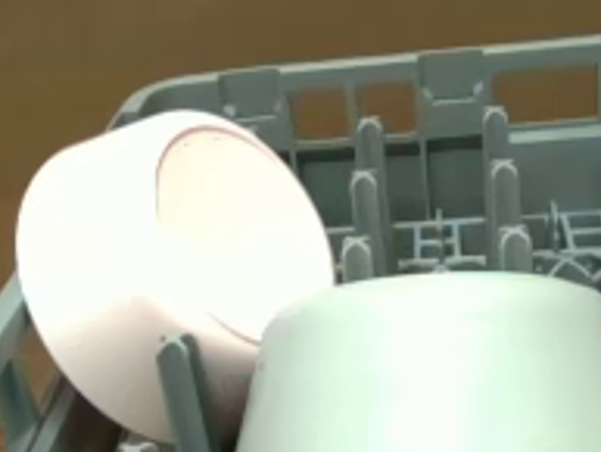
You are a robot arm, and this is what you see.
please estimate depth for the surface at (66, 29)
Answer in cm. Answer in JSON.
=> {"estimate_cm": 60.8}
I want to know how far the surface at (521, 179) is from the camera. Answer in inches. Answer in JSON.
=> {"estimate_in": 19.0}
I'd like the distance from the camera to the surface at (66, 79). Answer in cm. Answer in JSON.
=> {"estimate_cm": 62.3}
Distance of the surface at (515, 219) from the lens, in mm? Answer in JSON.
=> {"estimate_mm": 422}
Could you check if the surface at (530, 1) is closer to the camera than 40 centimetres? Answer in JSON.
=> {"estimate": false}
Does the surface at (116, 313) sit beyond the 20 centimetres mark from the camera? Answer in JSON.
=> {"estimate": true}
